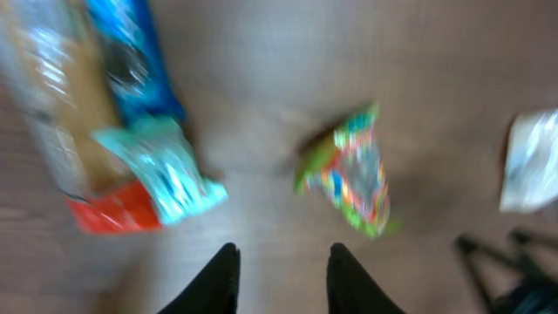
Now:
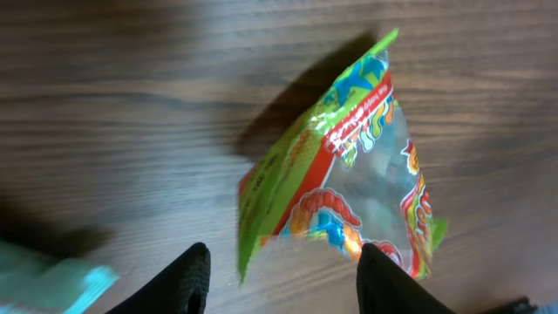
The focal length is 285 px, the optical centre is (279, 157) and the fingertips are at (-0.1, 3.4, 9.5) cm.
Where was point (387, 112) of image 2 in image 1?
[370, 146]
